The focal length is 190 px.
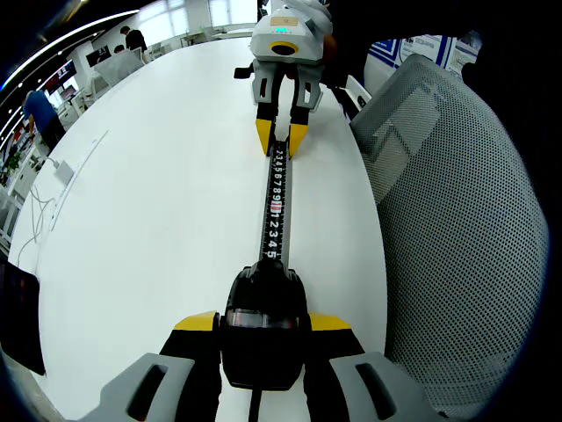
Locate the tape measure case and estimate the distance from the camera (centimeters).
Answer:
(263, 294), 9.2 centimeters

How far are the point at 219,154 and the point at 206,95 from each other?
226mm

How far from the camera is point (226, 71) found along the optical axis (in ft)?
1.371

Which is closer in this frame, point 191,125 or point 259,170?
point 259,170

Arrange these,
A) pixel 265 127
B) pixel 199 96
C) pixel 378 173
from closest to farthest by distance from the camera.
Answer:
pixel 265 127, pixel 378 173, pixel 199 96

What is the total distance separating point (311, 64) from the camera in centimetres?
16.2

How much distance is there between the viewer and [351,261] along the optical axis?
17.9 cm

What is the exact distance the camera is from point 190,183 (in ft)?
0.713

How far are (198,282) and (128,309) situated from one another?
3.76 inches

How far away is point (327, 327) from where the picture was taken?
0.081m

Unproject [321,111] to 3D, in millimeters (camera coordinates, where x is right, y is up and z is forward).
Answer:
(96, 213, 308)

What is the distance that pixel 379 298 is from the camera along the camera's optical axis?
16.1 cm

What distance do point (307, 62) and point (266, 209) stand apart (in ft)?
0.613

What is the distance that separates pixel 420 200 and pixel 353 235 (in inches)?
3.84

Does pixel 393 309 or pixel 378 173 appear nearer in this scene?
pixel 393 309

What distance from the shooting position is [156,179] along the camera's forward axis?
0.723 ft

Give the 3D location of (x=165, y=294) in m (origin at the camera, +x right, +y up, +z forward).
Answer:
(-0.107, -0.074, 0.156)

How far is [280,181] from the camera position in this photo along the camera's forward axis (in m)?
0.218
